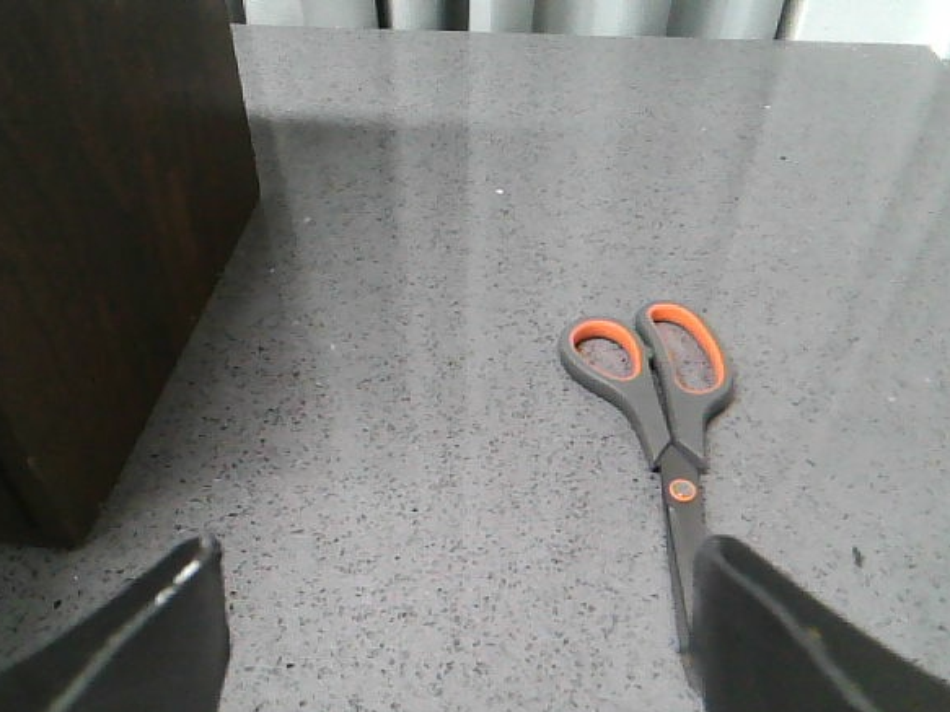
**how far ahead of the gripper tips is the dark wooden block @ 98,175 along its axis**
Around 8.0 in to go.

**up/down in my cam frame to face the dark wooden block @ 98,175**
In the picture, up.

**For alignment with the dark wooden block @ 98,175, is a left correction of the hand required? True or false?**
true

